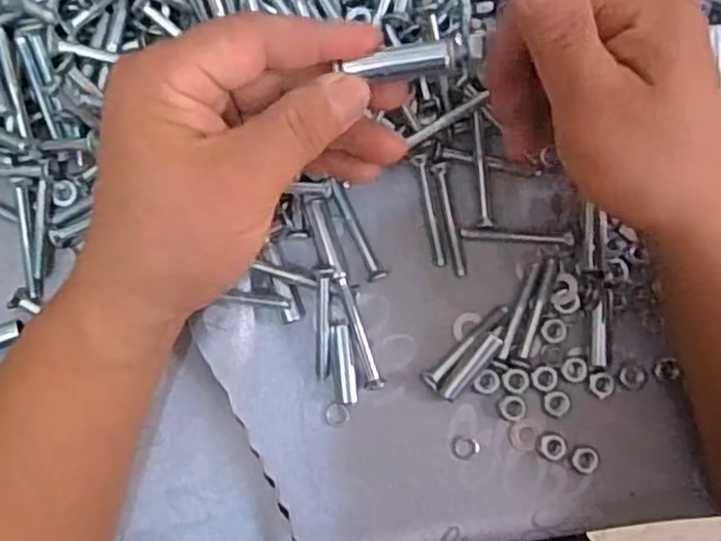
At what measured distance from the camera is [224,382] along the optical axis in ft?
1.119

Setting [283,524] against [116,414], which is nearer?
[116,414]

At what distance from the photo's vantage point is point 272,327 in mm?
348

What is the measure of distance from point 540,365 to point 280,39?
19.9 centimetres

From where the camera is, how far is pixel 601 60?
0.824 feet

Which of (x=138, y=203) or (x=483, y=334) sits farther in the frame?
(x=483, y=334)

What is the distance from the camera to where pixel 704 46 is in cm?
26.5

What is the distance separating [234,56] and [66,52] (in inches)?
4.52

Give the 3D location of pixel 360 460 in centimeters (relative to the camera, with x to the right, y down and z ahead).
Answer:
(0.0, 9.4, 34.8)

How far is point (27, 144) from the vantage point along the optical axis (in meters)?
0.333

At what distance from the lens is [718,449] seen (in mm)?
334

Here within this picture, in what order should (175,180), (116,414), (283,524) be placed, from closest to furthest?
(175,180), (116,414), (283,524)

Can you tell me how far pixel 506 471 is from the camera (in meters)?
0.353

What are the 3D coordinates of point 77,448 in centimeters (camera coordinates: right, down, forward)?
(-10.8, 6.8, 26.8)

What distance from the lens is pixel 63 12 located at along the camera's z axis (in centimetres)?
33.9

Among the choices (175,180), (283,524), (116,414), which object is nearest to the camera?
(175,180)

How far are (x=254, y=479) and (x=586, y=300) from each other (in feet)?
0.612

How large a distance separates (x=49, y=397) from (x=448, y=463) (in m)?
0.189

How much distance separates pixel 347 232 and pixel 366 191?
2.2cm

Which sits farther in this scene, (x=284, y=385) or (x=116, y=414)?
(x=284, y=385)

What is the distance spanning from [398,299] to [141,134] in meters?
0.157

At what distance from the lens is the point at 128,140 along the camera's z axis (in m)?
0.247

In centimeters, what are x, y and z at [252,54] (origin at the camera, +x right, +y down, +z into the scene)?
(-3.7, -7.4, 25.7)
